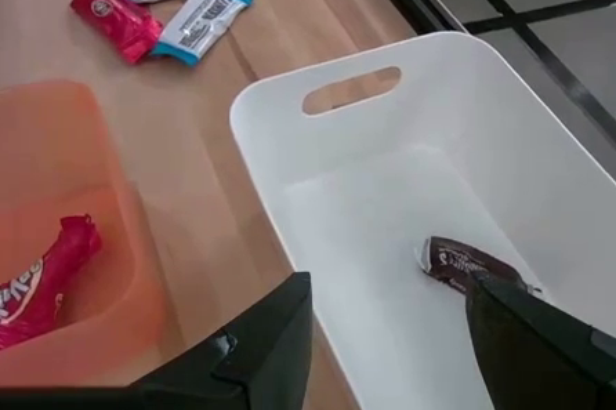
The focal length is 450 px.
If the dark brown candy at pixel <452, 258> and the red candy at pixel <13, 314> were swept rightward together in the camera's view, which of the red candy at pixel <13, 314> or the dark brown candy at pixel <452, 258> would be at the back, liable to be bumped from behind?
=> the red candy
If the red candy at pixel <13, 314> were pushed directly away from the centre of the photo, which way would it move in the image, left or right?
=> left
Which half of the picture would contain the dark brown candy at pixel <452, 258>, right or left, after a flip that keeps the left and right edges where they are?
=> right
